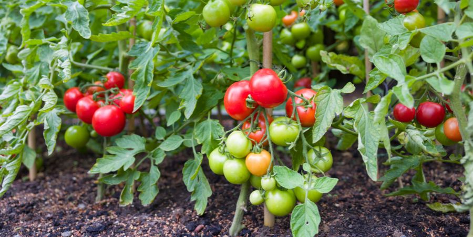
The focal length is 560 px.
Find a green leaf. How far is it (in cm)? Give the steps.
Location: (326, 110)
Edges: (316, 141), (332, 89)
Apparent span = sqrt((332 - 316)^2 + (141 - 89)^2) = 54 px
Real span ≈ 9.4 cm
Distance from the camera = focal length * real span / apparent span = 560 * 9.4 / 54 = 97.5 cm
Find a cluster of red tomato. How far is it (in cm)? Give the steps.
Location: (256, 135)
Edges: (260, 69), (273, 214)
Apparent span = sqrt((273 - 260)^2 + (214 - 69)^2) = 146 px
Real span ≈ 25.6 cm
Distance from the camera = focal length * real span / apparent span = 560 * 25.6 / 146 = 98.2 cm
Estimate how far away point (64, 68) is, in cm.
107.2
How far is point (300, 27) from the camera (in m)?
1.44
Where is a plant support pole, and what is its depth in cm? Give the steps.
Location: (269, 111)
Edges: (267, 32), (270, 227)
Apparent span = sqrt((270 - 267)^2 + (227 - 32)^2) = 195 px
Real span ≈ 38.2 cm
Distance from the camera = focal length * real span / apparent span = 560 * 38.2 / 195 = 109.7 cm
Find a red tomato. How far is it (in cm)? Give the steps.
Location: (267, 88)
Edges: (255, 72), (279, 104)
Apparent span = sqrt((279 - 255)^2 + (104 - 72)^2) = 40 px
Real span ≈ 6.8 cm
Distance from the camera = focal length * real span / apparent span = 560 * 6.8 / 40 = 95.2 cm
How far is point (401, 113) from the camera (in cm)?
106.0
